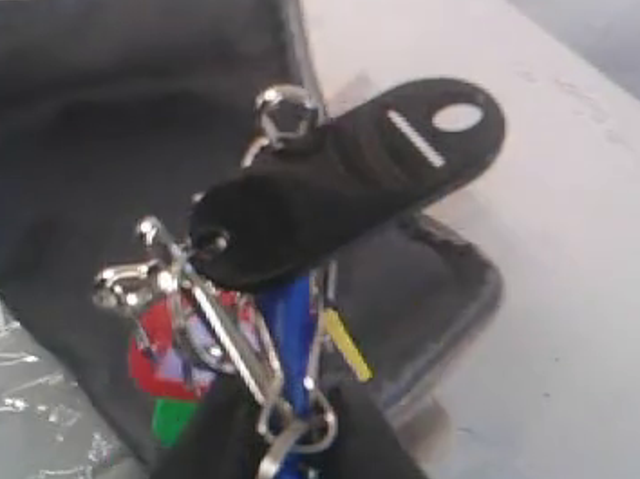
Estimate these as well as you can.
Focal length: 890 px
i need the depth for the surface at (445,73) The depth of the surface at (445,73) is 60.4 cm.
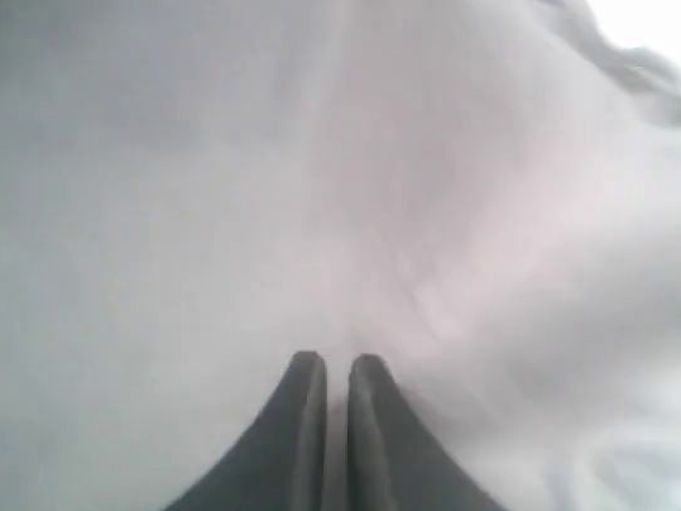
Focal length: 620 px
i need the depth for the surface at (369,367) The depth of the surface at (369,367) is 11.2 cm.
